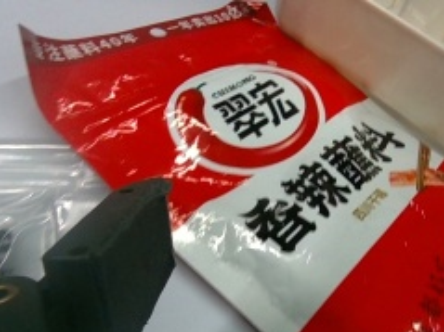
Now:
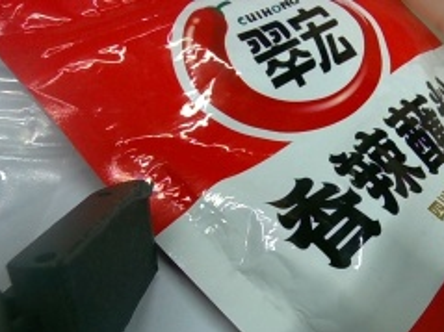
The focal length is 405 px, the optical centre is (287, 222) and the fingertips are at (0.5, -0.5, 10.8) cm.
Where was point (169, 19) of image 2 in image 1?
[165, 99]
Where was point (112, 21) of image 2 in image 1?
[126, 104]
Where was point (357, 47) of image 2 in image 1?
[299, 106]
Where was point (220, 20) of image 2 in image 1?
[199, 96]
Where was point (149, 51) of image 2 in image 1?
[152, 121]
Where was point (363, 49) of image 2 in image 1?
[304, 107]
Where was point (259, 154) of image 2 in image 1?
[231, 184]
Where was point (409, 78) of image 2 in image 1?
[340, 125]
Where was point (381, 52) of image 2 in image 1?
[318, 108]
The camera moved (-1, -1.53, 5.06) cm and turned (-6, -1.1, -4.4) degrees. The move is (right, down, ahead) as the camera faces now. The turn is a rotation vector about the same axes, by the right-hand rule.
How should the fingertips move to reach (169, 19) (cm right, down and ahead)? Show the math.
In image 1: (165, 99)
Lens distortion: small
Without the rotation = (165, 99) rotated by (6, 1.1, 4.4) degrees = (181, 43)
Parallax in y = 43 - 19 = 24 px
Pixels from centre = 43 - 222 = -179 px
Depth = (focal length * move down - pixels from centre * move ahead) / parallax = (405 * (-1.53) - (-179) * 5.06) / 24 = (-619.65 - (-905.74)) / 24 = 286.09 / 24 = 11.9 cm
Right of the camera = (x - centre x) * depth / focal length = (169 - 287) * 11.9 / 405 = -3.5 cm
Down from the camera = (y - centre y) * depth / focal length = (19 - 222) * 11.9 / 405 = -6.0 cm
From the fingertips = (right, down, depth) - fingertips = (-3.5, -6.0, 11.9) - (0.5, -0.5, 10.8) = (-4.0, -5.5, 1.1) cm
Is that point where the fingertips would close? no
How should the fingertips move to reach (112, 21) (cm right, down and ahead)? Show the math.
In image 1: (126, 104)
Lens distortion: small
Without the rotation = (126, 104) rotated by (6, 1.1, 4.4) degrees = (140, 45)
Parallax in x = 140 - 112 = 28 px
Pixels from centre = 140 - 287 = -147 px
Depth = (focal length * move right - pixels from centre * move ahead) / parallax = (405 * (-1) - (-147) * 5.06) / 28 = (-405 - (-743.82)) / 28 = 338.82 / 28 = 12.1 cm
Right of the camera = (x - centre x) * depth / focal length = (112 - 287) * 12.1 / 405 = -5.2 cm
Down from the camera = (y - centre y) * depth / focal length = (21 - 222) * 12.1 / 405 = -6.0 cm
From the fingertips = (right, down, depth) - fingertips = (-5.2, -6.0, 12.1) - (0.5, -0.5, 10.8) = (-5.7, -5.5, 1.3) cm
Is that point where the fingertips would close? no
